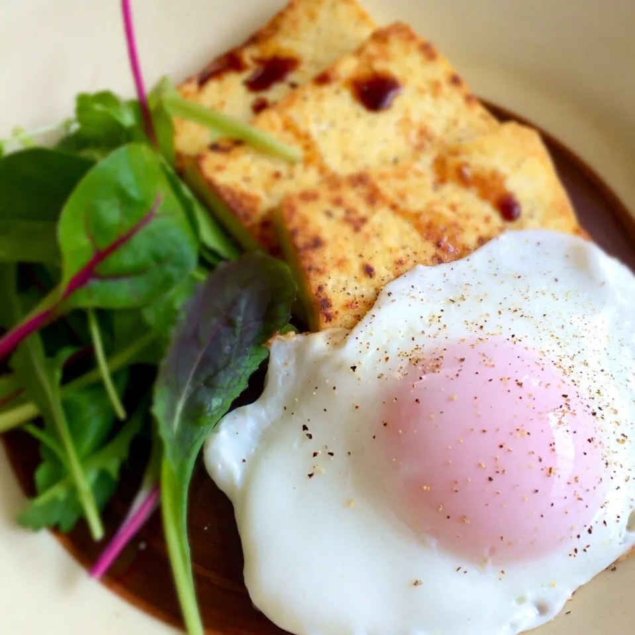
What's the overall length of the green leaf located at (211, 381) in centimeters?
about 6.8 centimeters
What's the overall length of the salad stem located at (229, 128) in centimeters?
about 3.0 centimeters
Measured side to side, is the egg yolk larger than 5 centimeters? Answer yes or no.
no
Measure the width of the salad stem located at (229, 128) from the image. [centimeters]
about 0.4 centimeters
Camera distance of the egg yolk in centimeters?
about 16.4 centimeters
